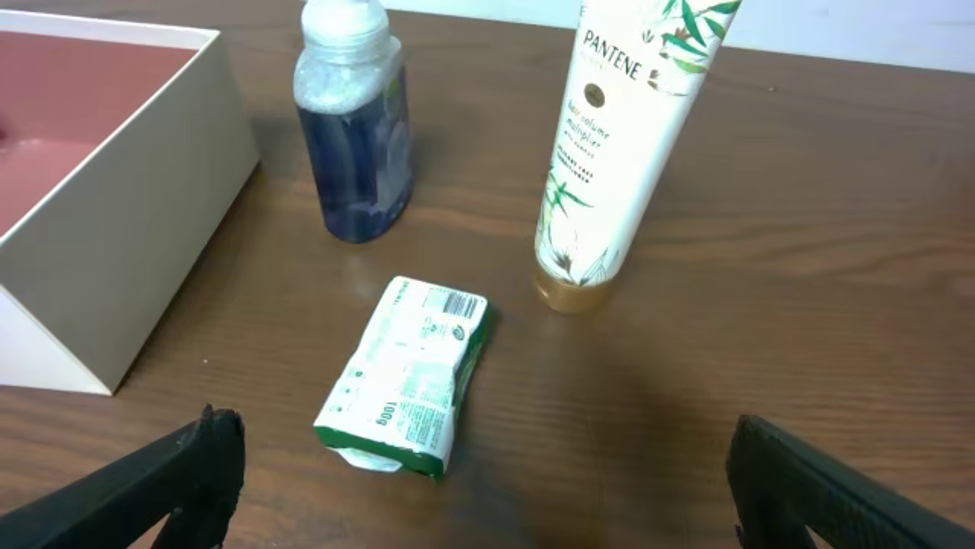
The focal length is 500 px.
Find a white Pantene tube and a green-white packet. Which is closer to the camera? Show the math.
White Pantene tube: pixel (648, 43), depth ≈ 16.5 cm
Green-white packet: pixel (387, 417), depth ≈ 19.7 cm
Comparison: 16.5 < 19.7
Closer: white Pantene tube
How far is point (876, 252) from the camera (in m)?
0.326
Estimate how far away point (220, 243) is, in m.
0.297
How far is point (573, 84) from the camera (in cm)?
19.8
